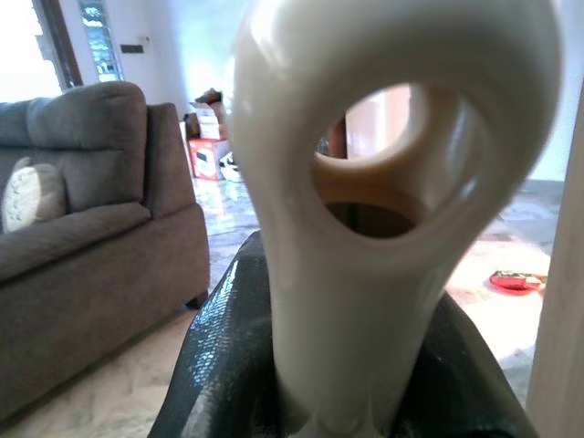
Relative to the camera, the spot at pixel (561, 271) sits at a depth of 24.9 in.
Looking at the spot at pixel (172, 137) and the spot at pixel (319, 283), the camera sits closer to the spot at pixel (319, 283).
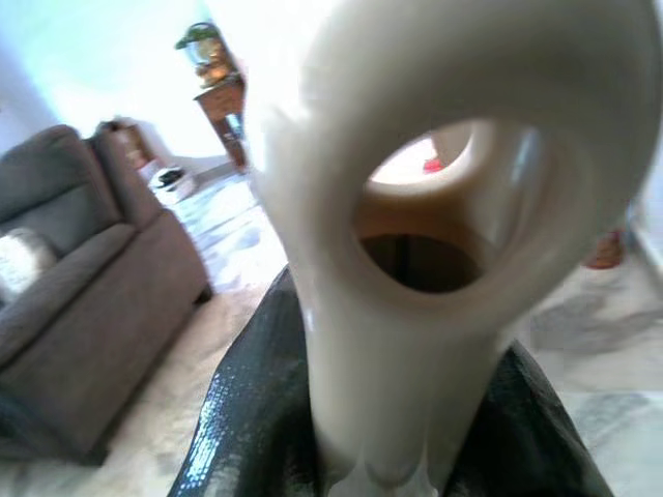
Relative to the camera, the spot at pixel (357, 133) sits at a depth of 1.8 in.
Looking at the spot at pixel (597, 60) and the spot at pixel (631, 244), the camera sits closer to the spot at pixel (597, 60).
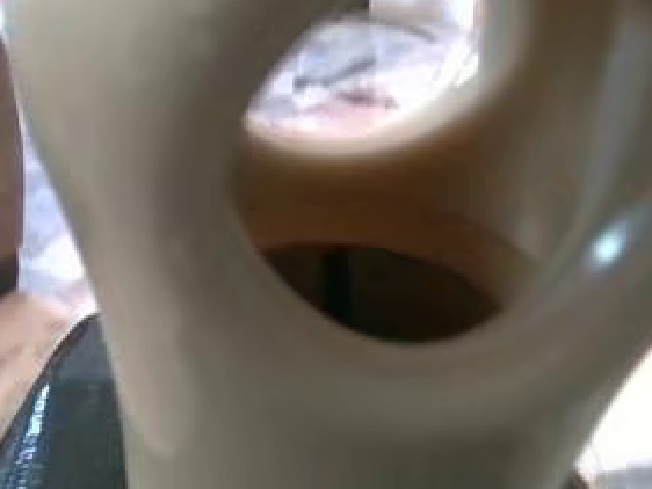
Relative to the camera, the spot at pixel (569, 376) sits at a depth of 2.3 in.
